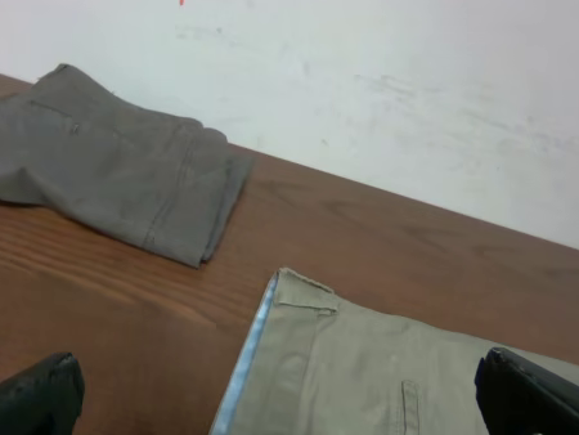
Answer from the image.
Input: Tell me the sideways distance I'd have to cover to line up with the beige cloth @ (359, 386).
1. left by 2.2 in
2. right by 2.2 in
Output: 2
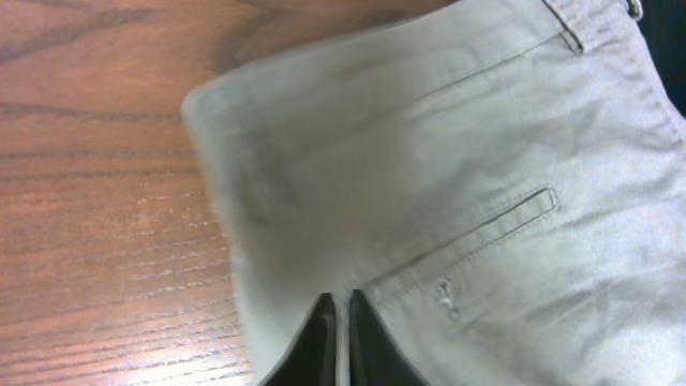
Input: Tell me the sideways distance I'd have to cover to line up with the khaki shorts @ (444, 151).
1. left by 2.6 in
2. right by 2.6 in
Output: 2
